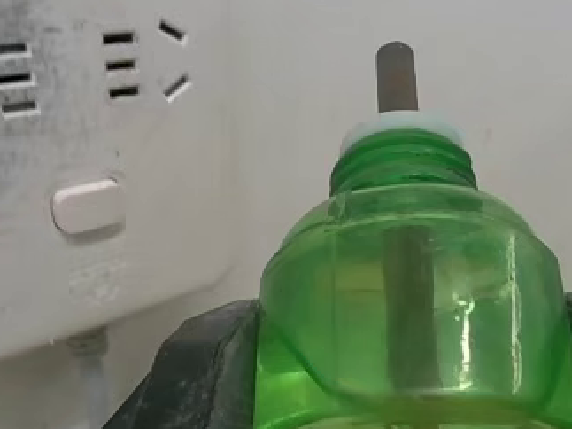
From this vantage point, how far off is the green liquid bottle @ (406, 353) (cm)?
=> Approx. 8.0 centimetres
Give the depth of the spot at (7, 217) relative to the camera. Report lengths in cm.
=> Approx. 17.3 centimetres
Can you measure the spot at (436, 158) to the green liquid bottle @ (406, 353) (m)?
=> Approx. 0.035 metres
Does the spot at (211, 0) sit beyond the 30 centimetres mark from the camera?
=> No
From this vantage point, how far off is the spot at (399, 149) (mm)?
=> Approx. 104 millimetres
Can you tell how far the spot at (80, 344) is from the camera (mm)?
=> Approx. 207 millimetres
